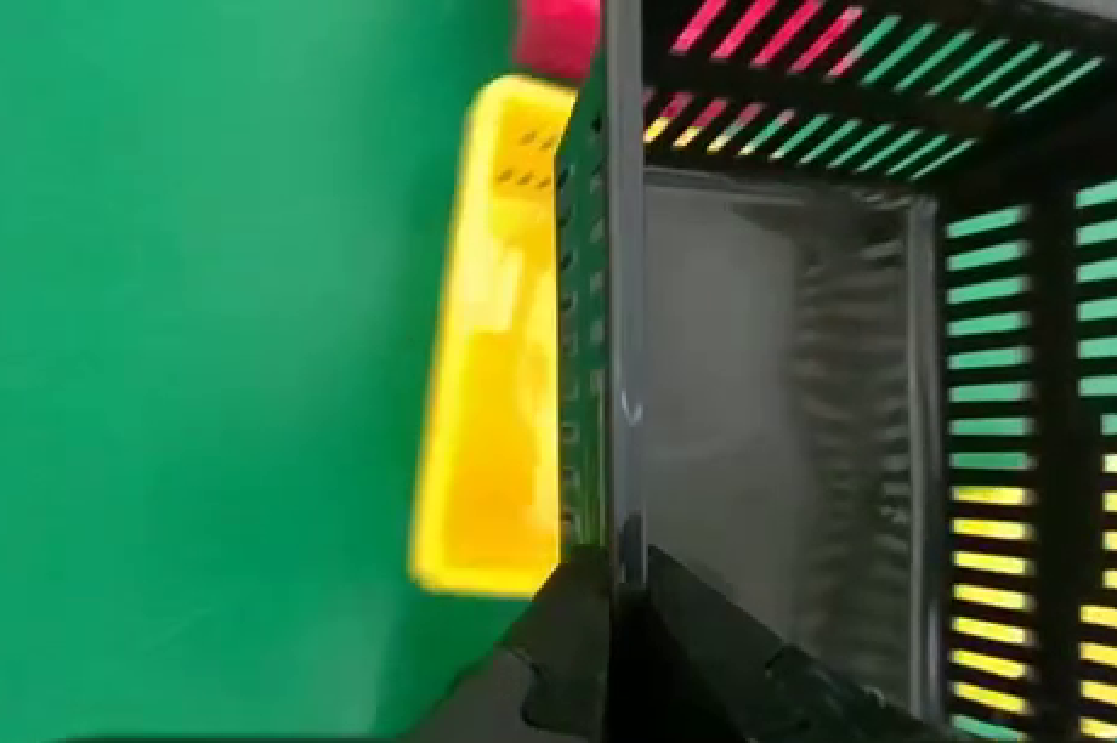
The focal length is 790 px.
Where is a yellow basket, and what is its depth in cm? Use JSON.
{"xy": [486, 501], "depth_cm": 27.2}
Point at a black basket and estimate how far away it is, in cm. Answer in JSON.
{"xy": [906, 195], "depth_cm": 18.9}
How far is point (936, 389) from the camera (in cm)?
19.0
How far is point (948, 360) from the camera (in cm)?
18.7
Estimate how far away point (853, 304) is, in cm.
18.6
